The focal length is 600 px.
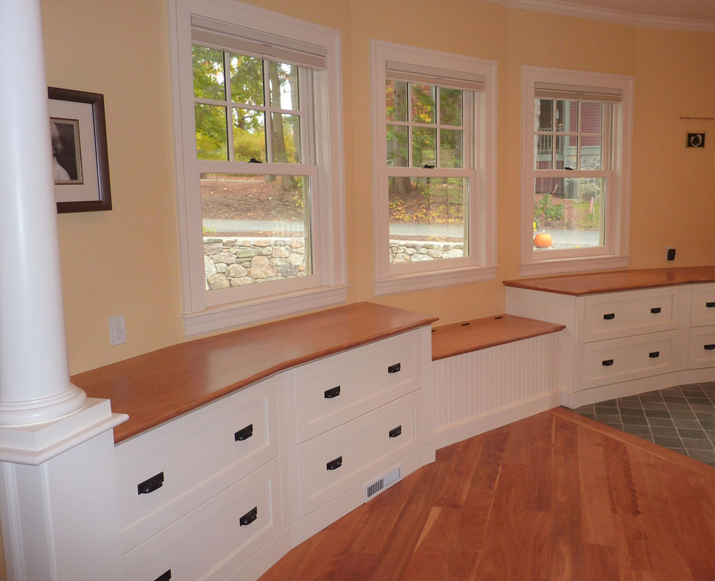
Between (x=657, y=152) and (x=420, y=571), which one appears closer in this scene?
(x=420, y=571)

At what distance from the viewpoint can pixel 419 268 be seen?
3.76 m

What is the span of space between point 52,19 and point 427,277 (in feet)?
7.87

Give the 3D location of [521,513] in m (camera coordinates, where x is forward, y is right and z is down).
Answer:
(2.60, 0.71, 0.96)

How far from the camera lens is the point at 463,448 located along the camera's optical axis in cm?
326

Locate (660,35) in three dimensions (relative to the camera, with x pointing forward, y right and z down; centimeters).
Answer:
(453, 228, -192)

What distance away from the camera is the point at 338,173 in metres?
3.20

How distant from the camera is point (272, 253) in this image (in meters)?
3.02

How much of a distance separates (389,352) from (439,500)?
0.71 meters

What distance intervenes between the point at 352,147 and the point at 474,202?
3.49ft

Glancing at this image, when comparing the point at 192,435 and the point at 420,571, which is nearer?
the point at 192,435

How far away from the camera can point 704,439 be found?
3.29 metres

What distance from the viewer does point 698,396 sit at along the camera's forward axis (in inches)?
158

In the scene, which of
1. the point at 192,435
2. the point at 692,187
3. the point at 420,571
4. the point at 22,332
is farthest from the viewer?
the point at 692,187

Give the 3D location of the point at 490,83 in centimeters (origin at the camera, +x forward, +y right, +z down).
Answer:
(389, 86, -134)

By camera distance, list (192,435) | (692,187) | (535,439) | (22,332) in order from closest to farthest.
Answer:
(22,332)
(192,435)
(535,439)
(692,187)

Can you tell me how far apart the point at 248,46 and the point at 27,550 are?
217cm

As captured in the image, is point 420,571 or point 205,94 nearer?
point 420,571

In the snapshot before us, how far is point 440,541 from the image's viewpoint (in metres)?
2.41

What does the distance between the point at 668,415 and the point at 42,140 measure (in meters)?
3.65

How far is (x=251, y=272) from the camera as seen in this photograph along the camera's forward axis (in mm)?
2922

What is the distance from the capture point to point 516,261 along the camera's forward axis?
421cm

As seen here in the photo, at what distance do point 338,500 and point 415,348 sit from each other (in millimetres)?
795
